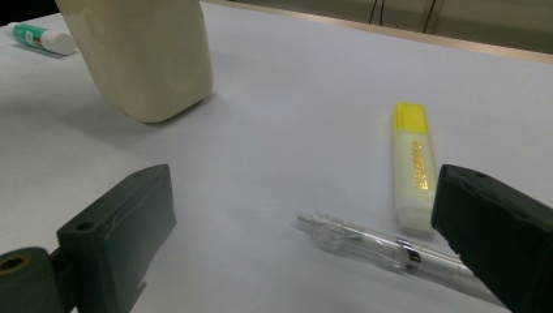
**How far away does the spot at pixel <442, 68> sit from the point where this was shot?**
30.7 centimeters

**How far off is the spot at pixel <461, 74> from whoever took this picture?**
29.4 centimeters

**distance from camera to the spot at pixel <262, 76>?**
29.8 centimeters

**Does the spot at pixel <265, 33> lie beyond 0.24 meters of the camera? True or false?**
true

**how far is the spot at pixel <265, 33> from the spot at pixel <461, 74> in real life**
24.7 centimeters

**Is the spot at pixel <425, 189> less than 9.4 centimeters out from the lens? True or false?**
false

